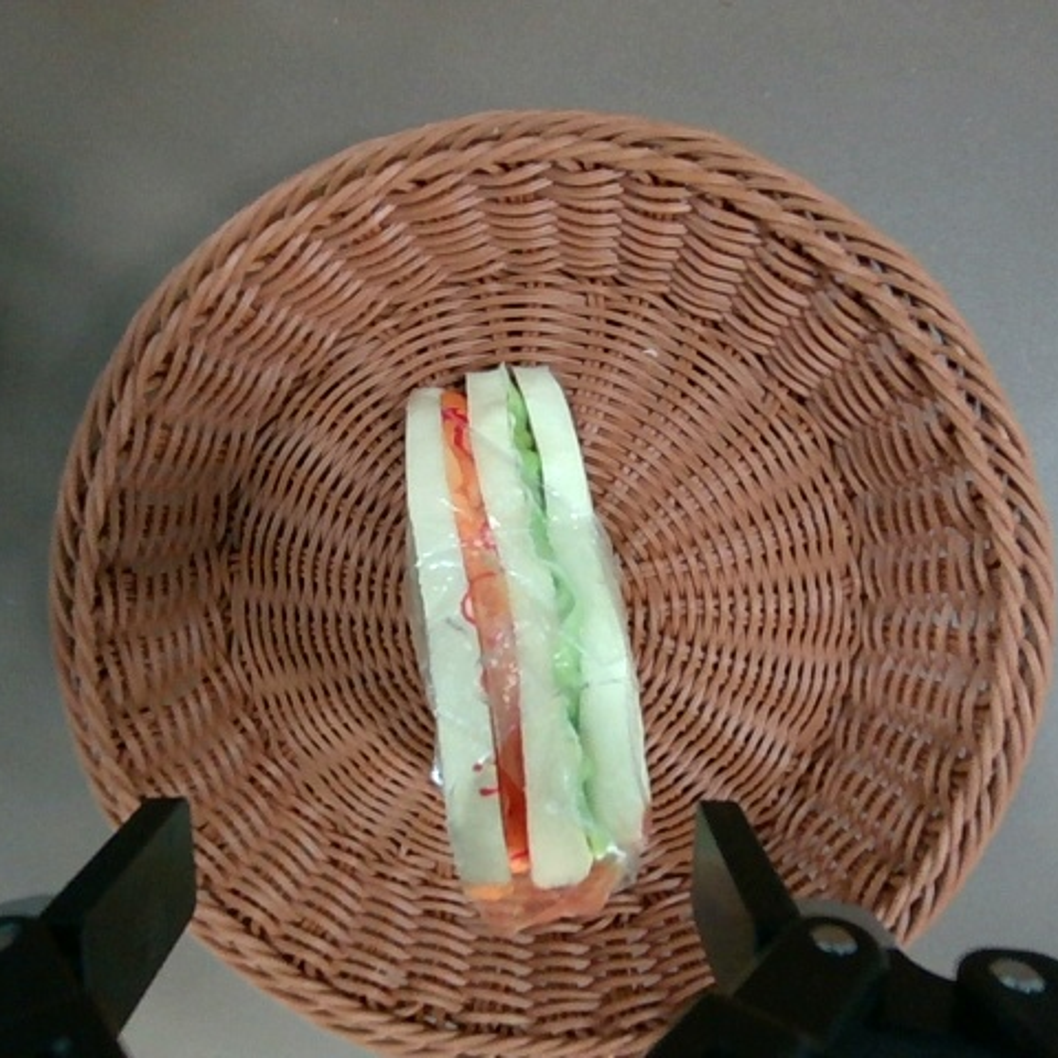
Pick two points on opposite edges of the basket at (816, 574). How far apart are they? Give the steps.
Actual size ≈ 28.9 cm
Edges: (86, 771), (1000, 391)
Apparent size = sqrt((1000 - 86)^2 + (771 - 391)^2) = 990 px
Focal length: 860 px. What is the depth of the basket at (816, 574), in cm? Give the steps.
Distance from the camera = focal length * actual size / apparent size = 860 * 28.9 / 990 = 25.1 cm
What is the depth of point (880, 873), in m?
0.257
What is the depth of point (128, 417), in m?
0.245
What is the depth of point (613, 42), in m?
0.272
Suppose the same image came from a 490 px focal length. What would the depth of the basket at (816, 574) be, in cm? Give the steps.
Distance from the camera = focal length * actual size / apparent size = 490 * 28.9 / 990 = 14.3 cm
